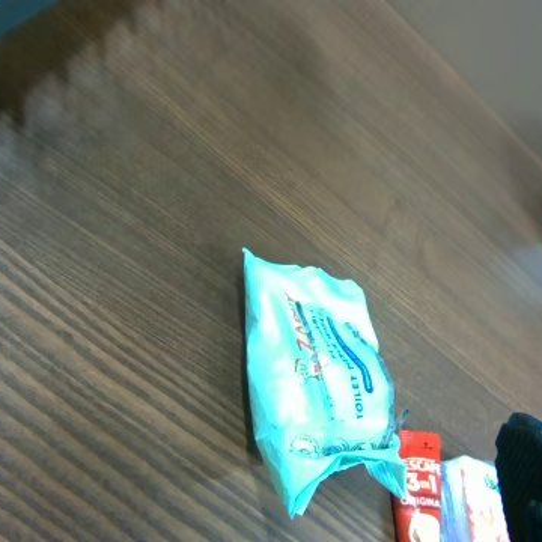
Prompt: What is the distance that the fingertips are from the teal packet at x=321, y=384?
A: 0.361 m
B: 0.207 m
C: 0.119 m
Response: C

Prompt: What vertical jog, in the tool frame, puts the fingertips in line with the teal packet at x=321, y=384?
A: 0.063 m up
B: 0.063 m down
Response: B

